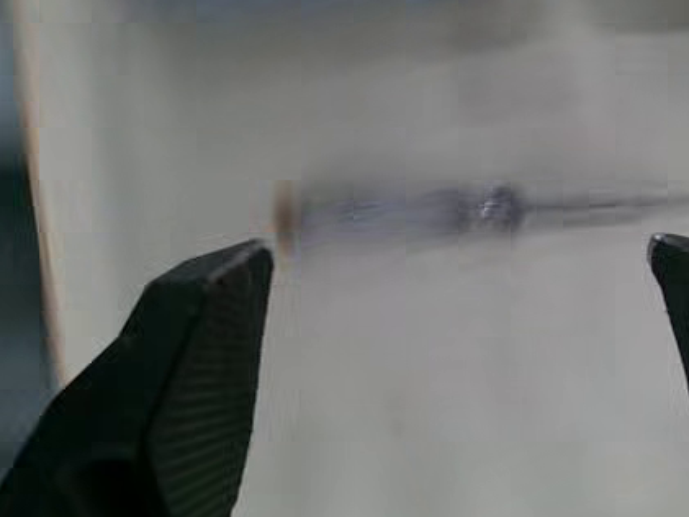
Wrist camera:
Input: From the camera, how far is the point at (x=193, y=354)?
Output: Approx. 0.070 m
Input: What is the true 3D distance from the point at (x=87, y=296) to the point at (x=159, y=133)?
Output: Approx. 0.049 m
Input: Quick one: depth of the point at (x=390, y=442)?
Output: Approx. 0.180 m
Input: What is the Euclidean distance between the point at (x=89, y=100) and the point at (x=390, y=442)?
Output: Approx. 0.125 m
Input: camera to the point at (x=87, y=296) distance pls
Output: Approx. 0.183 m
